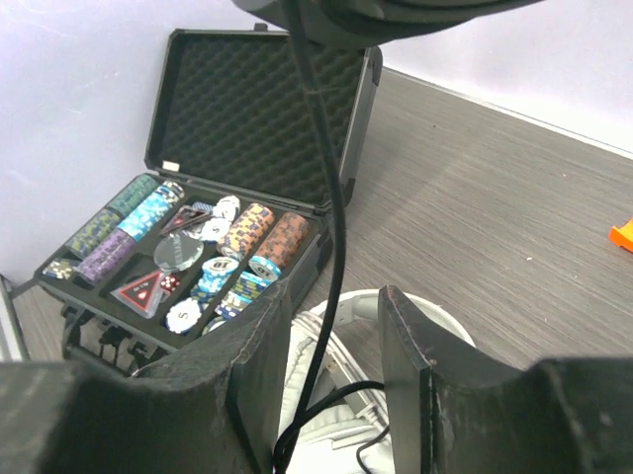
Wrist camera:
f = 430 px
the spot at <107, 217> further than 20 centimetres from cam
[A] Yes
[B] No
[A]
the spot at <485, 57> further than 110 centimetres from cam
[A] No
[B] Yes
[A]
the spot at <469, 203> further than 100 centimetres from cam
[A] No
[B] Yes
[A]
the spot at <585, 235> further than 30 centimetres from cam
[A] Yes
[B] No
[A]
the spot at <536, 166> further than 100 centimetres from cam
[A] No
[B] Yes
[A]
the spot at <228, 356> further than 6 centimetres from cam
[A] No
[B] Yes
[B]
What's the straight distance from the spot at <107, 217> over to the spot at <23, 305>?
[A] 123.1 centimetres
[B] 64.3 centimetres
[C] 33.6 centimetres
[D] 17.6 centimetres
[D]
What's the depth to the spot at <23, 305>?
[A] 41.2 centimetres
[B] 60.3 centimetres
[B]
